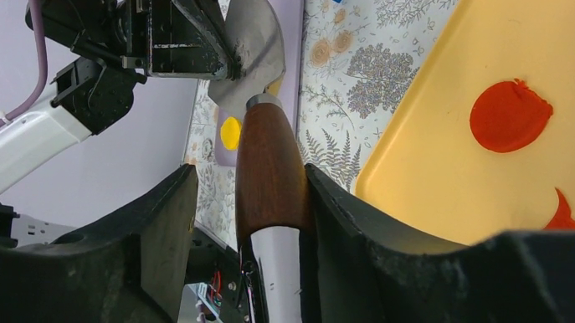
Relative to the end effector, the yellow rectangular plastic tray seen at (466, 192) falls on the right.
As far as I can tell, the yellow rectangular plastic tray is 32 cm from the camera.
